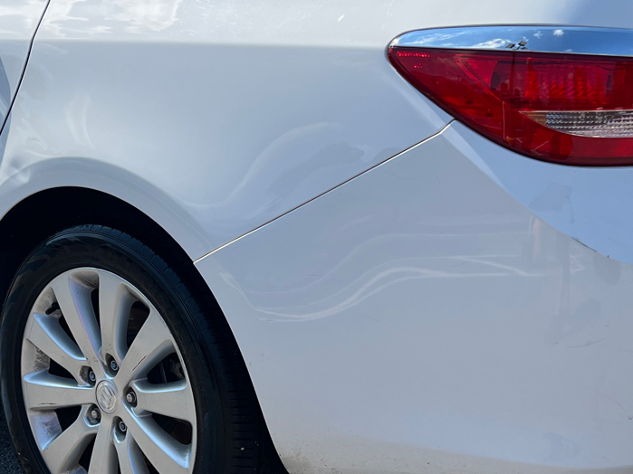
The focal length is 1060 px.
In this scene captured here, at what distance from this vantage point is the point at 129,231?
6.88ft

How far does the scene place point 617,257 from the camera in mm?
1602

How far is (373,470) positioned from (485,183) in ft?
1.86

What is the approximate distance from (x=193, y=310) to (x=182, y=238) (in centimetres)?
14

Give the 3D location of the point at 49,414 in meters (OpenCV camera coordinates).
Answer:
(-0.60, 0.40, 2.33)

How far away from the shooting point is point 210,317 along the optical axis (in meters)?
1.96

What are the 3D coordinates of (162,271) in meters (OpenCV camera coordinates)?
(-0.29, 0.07, 1.99)

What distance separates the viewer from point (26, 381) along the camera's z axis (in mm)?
2302

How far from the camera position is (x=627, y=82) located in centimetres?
163

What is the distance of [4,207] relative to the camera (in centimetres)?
224

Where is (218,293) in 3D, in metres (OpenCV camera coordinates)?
(-0.18, 0.10, 1.90)

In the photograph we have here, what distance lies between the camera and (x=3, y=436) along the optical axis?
2.92 meters

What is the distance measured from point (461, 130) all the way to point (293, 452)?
0.67 metres

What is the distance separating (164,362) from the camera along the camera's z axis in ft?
6.93

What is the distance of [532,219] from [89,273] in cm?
96

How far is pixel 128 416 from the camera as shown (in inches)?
84.4

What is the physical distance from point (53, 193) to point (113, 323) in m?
0.32
